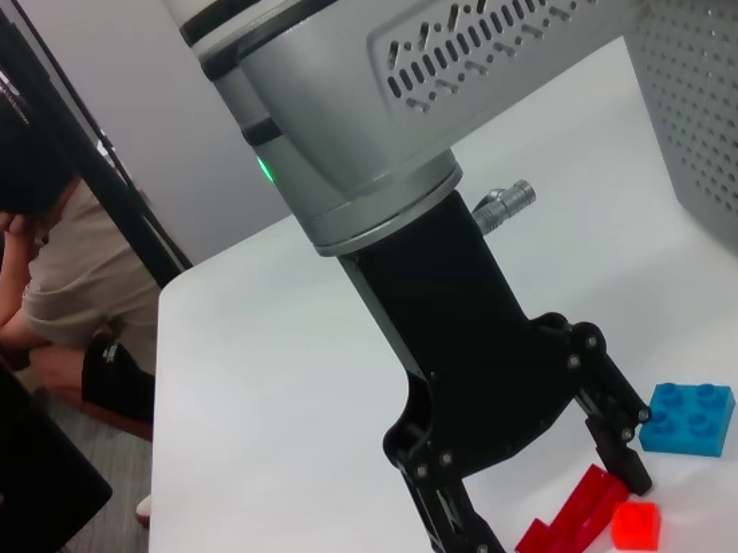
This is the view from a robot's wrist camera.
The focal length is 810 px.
For this photo, is the slanted black bar at (68, 125) or the person at (42, 257) closer to the camera?
the slanted black bar
the depth at the floor at (115, 459)?
~77.8in
From the camera, how far is the pale wall at (122, 105)?
~31.7in
Could you estimate how far the red block at (575, 517) is from the camera?
~12.6in
I'm checking: the point at (197, 364) further than 10in from the camera?
yes
Distance of the point at (304, 467) from camera < 12in?
no
Between the point at (293, 109) and the point at (20, 263), which is nearer the lens?
the point at (293, 109)
